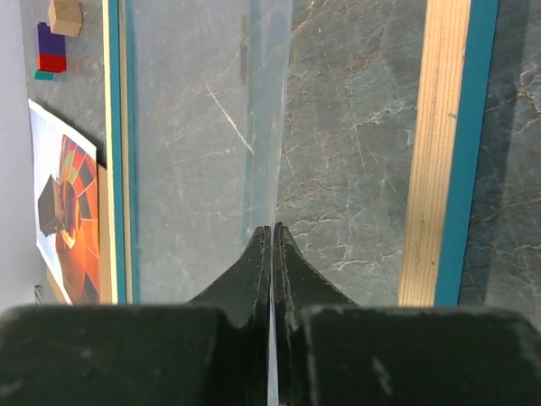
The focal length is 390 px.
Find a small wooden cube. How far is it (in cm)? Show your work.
Location: (64, 10)
Endpoints: (48, 14), (81, 20)
Apparent size = √((81 − 48)² + (20 − 14)²) = 34 px
True size ≈ 3.7 cm
Depth = focal length × true size ÷ apparent size = 390 × 3.7 ÷ 34 = 42.4 cm
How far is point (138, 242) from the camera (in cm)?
38.8
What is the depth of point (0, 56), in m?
0.801
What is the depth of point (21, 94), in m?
0.833
